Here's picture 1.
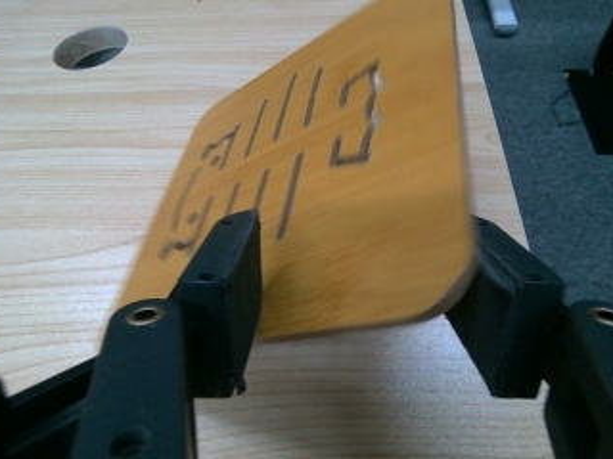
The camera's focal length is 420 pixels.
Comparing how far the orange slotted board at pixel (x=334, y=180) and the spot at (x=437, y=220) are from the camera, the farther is the orange slotted board at pixel (x=334, y=180).
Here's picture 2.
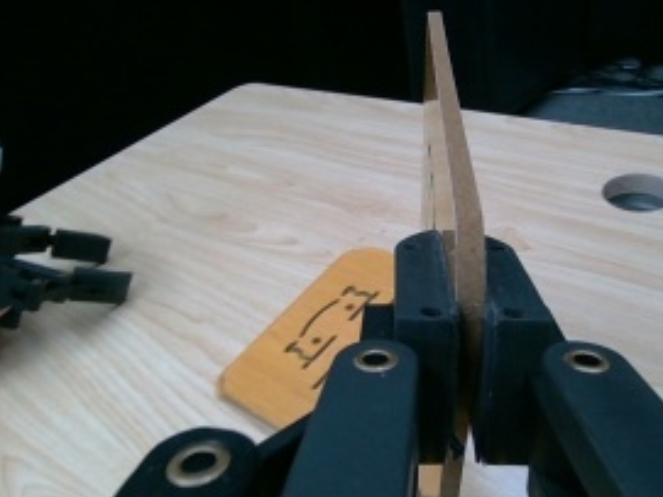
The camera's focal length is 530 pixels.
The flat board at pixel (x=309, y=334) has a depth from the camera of 33 centimetres.
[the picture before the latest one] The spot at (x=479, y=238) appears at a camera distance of 9 centimetres.
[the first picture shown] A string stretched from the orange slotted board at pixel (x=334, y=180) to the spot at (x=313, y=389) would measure 8 centimetres.
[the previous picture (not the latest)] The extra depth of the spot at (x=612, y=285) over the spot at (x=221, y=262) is 73 centimetres.
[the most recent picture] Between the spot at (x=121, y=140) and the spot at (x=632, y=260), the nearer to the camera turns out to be the spot at (x=632, y=260).
